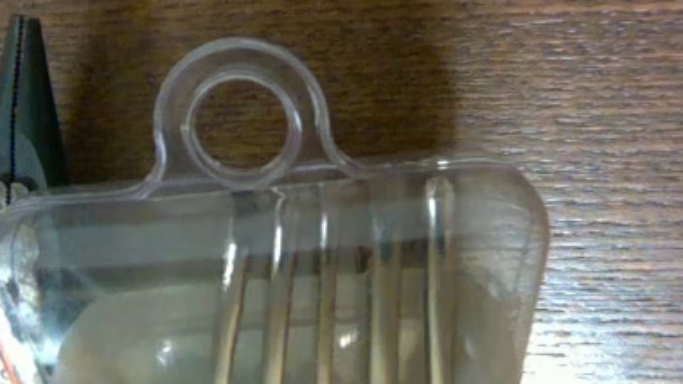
> i need the depth for pixel 256,275
[mm] No need to be exact. Leave out the unit.
67
> Checking: how far is pixel 4,17 from my camera right now (mm)? No need to be exact. Leave out the unit.
87
> How far does the camera sit from pixel 383,29 (mm)? No need to be exact. Leave out the unit.
89
> Let me know the depth of pixel 340,142. [mm] No need to be exact. Leave out the unit.
94
> Can you see whether pixel 371,295 or pixel 349,60 is farther from the camera?
pixel 349,60
> Guess how far pixel 6,15 is from the lens. [mm] No need to be exact. Leave out the unit.
87
